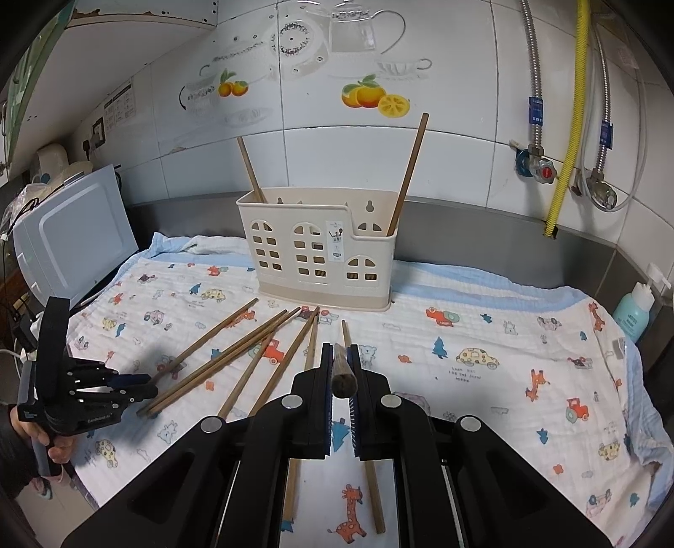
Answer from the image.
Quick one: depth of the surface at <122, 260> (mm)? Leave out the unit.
480
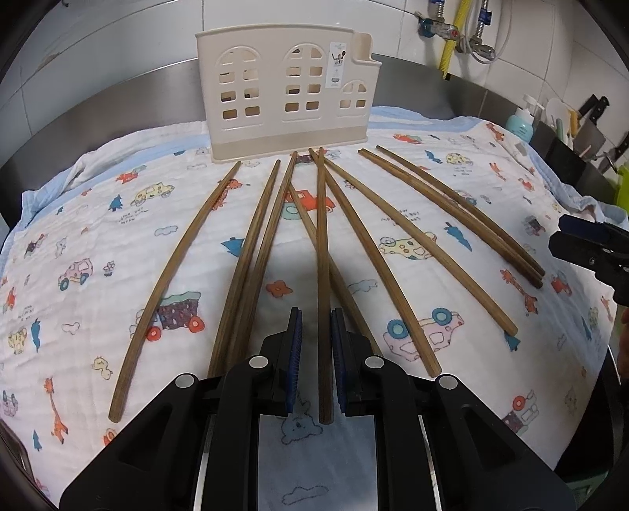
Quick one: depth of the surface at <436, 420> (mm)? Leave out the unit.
49
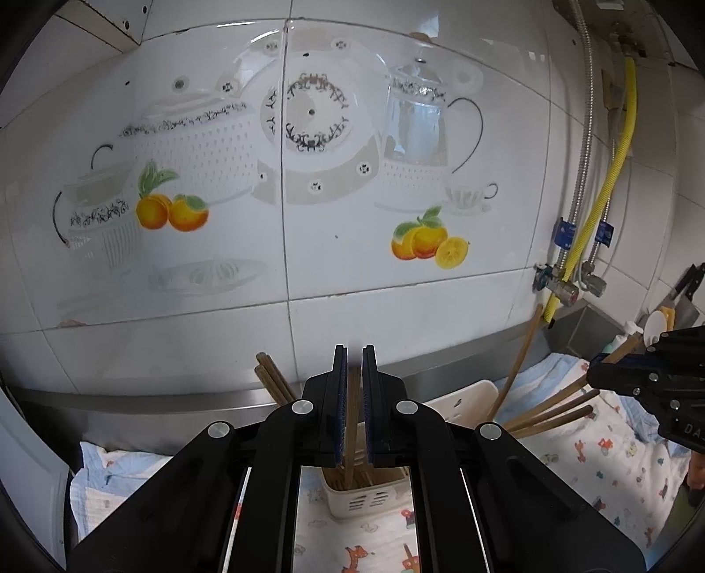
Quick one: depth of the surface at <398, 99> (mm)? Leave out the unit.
191
